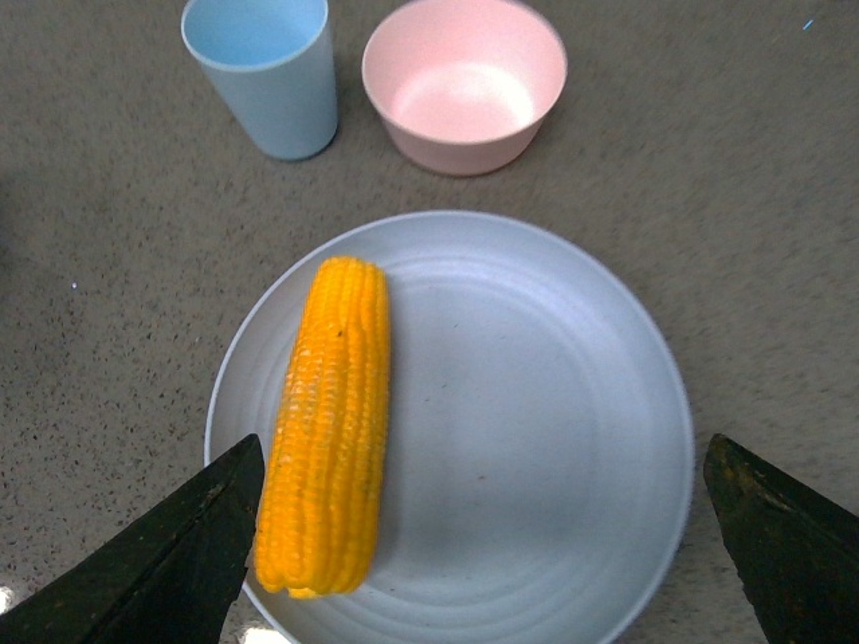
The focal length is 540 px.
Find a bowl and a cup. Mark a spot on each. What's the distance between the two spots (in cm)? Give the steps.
Bowl: pixel (463, 77), depth ≈ 35.5 cm
Cup: pixel (263, 52), depth ≈ 31.7 cm
Gap in the image plane ≈ 12.2 cm
Depth gap = 35.5 - 31.7 = 3.8 cm
Total distance = sqrt(gap in the image plane^2 + depth gap^2) = sqrt(12.2^2 + 3.8^2) = 12.8 cm
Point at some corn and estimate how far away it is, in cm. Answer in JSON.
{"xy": [317, 519], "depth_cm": 20.8}
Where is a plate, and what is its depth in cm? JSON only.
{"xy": [541, 459], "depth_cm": 26.1}
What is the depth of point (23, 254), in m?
0.320
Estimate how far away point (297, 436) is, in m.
0.221
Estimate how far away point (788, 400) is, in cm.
27.3
